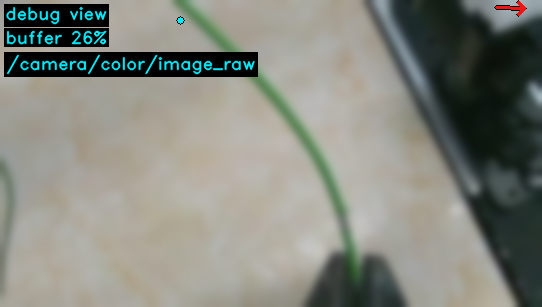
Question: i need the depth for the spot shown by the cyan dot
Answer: 55.9 centimetres.

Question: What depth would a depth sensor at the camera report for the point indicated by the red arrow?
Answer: 33.8 centimetres.

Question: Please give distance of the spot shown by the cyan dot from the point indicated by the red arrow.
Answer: 30.7 centimetres.

